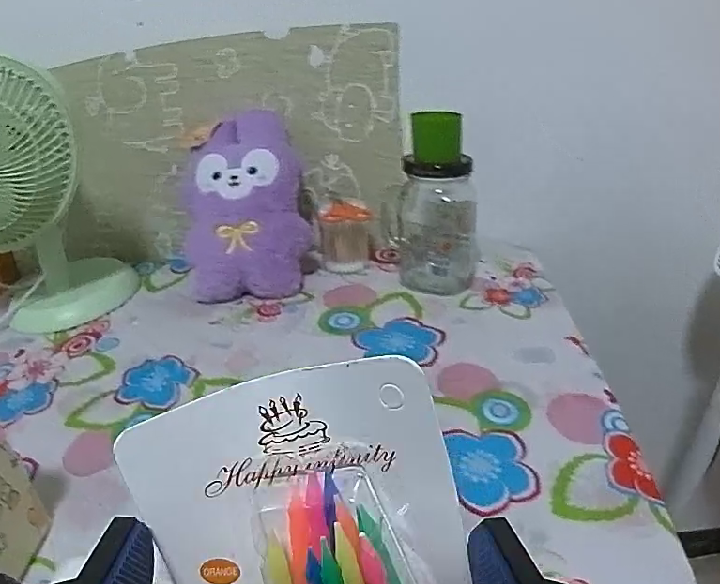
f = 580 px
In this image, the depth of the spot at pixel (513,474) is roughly 14.4in.
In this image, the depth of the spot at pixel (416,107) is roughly 26.2in.
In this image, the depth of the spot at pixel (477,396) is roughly 17.6in.
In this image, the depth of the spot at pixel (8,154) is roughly 18.2in.
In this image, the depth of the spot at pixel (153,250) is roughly 29.3in.
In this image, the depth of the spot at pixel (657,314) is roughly 30.4in.
